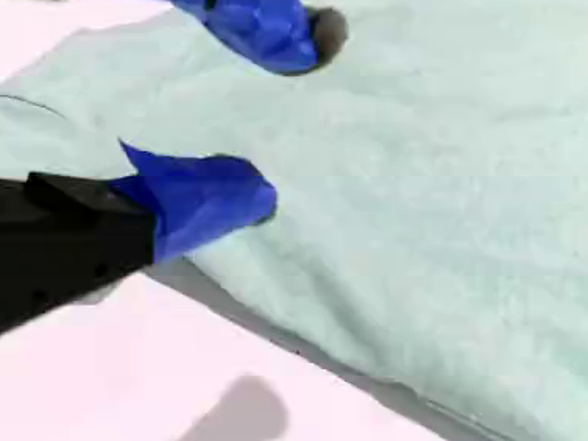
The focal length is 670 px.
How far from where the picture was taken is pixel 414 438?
0.447 ft

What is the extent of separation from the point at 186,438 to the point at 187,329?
3.1cm

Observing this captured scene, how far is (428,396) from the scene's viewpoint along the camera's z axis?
0.15 m

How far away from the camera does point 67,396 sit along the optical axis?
0.15 meters

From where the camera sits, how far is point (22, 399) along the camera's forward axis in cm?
15.3

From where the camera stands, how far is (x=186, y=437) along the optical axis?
14.2 cm

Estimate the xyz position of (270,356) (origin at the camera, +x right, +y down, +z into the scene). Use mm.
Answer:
(-5, 34, 155)

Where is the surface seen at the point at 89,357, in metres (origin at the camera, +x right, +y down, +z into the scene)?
(-0.047, 0.035, 0.161)

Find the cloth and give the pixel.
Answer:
[545,164]

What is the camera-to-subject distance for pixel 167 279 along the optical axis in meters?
0.18

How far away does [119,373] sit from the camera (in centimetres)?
15.6

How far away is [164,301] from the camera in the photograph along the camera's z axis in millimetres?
172
